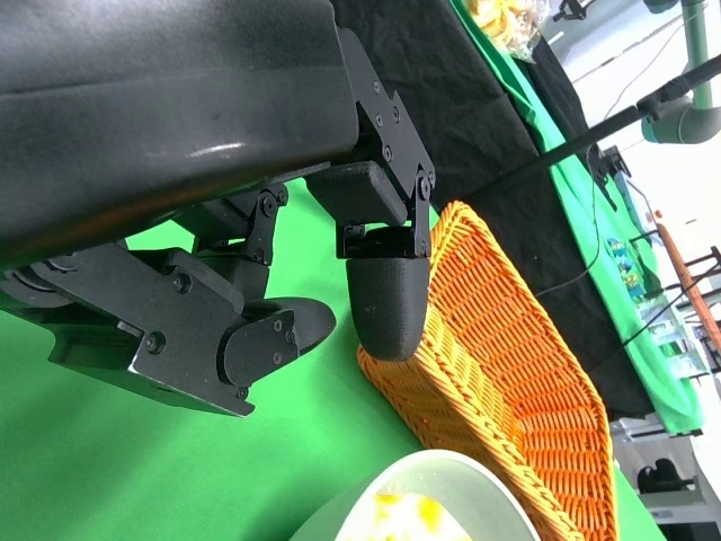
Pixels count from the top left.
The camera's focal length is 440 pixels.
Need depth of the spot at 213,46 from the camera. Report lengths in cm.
Approximately 6.2 centimeters.
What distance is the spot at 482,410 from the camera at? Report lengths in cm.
Approximately 27.6 centimeters.
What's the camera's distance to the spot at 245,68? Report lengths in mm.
Approximately 66 millimeters.
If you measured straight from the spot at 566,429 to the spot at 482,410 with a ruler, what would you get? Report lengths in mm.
Approximately 220 millimeters.
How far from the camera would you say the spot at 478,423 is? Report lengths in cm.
Approximately 27.2 centimeters.
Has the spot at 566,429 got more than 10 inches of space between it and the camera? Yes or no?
Yes.
